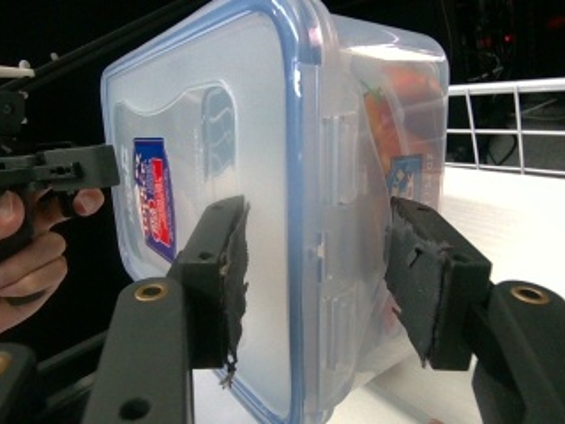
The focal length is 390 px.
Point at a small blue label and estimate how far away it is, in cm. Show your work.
Pixel: (150, 158)
Edge pixels: (147, 139), (163, 256)
Size in the image = sqrt((163 - 147)^2 + (256 - 139)^2) = 118 px
True size: about 6.4 cm
Distance from the camera = focal length * true size / size in the image = 390 * 6.4 / 118 = 21.2 cm
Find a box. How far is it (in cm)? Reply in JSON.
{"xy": [274, 105], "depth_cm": 8.9}
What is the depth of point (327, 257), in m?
0.090
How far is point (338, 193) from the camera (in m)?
0.088
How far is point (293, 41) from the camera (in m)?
0.079
